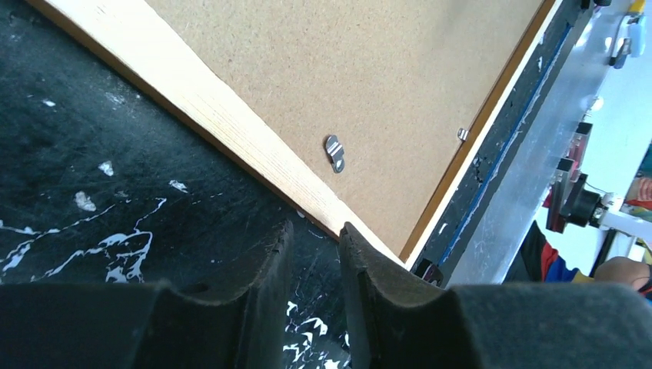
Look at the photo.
quick check: pixel 146,138 or pixel 481,96 closer to cam? Reply in plain English.
Answer:
Pixel 146,138, I think.
Pixel 418,144 farther than pixel 276,24 by? Reply in plain English.
Answer:
Pixel 418,144 sits 10 cm further back.
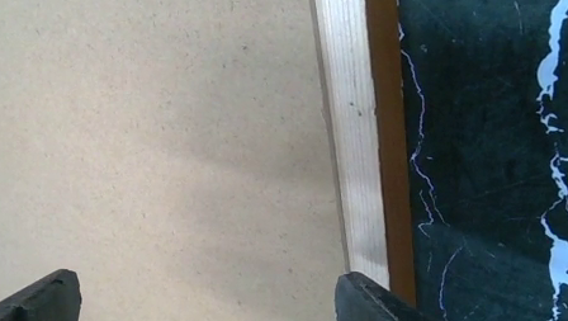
quick check: pixel 251,305 or pixel 173,14 closer to cam? Reply in plain English.
Answer:
Pixel 173,14, I think.
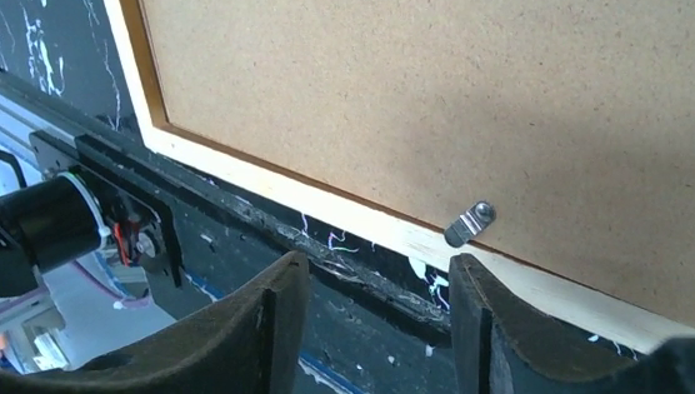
quick check: pixel 165,140 or pixel 395,208 closer to cam? Reply in plain English.
Answer:
Pixel 395,208, I think.
